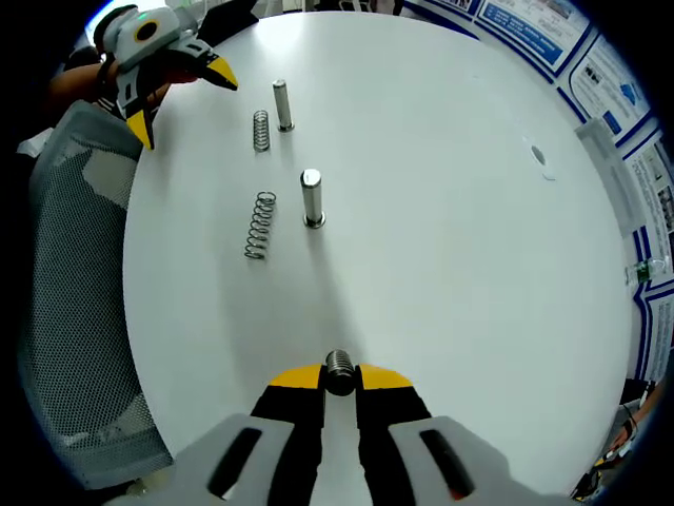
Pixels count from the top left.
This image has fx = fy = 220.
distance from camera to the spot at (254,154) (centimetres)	18.2
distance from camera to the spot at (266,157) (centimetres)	18.1
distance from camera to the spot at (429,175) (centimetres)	18.9
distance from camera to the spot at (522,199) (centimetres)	19.7
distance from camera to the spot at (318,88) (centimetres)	21.2
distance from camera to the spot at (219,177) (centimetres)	17.4
